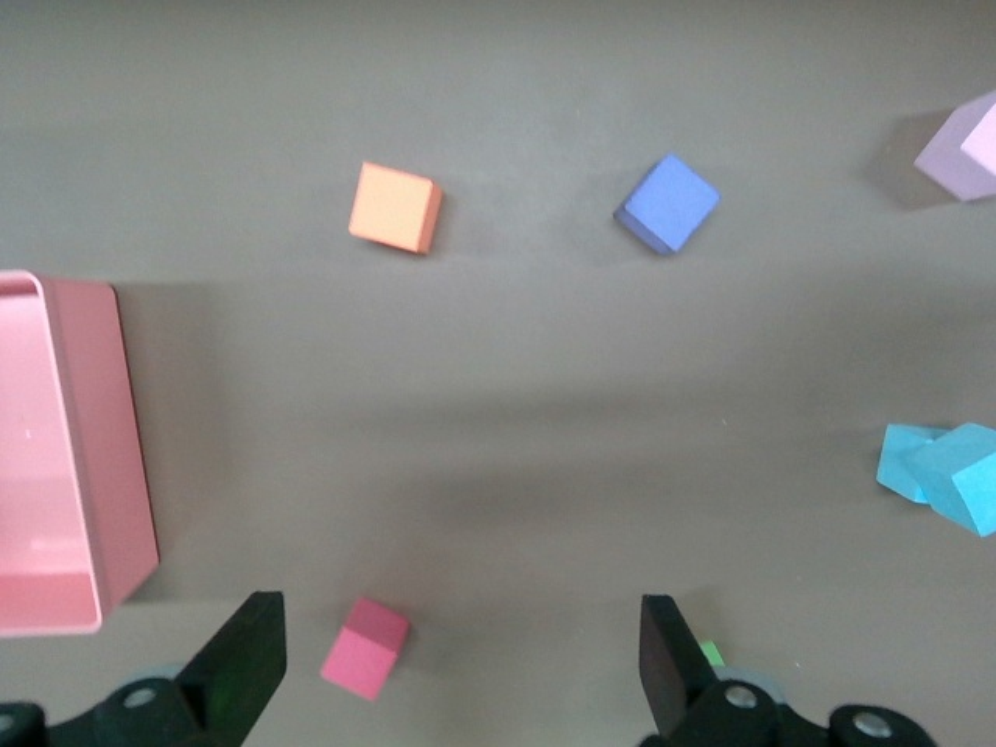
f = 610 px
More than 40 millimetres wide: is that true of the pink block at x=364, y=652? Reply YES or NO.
YES
